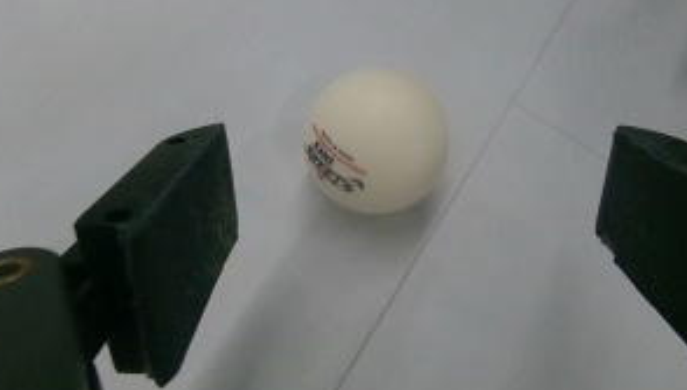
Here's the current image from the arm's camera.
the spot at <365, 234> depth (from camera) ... 0.150m
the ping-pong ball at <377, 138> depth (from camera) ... 0.123m
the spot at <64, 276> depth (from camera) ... 0.073m
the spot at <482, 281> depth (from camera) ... 0.147m
